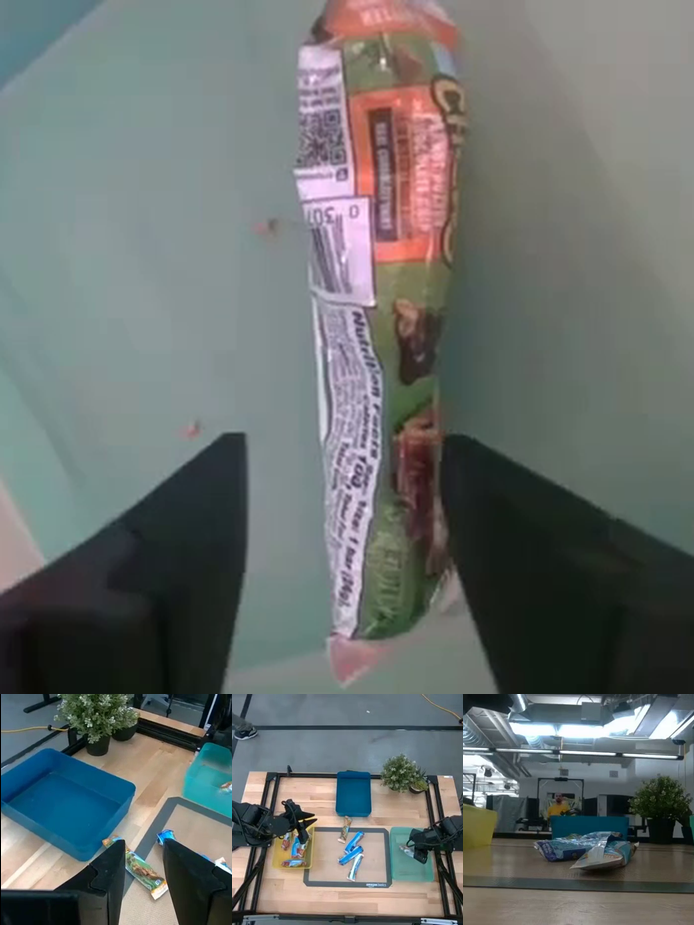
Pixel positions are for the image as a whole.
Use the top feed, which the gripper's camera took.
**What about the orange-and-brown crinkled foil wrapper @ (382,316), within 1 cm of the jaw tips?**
No

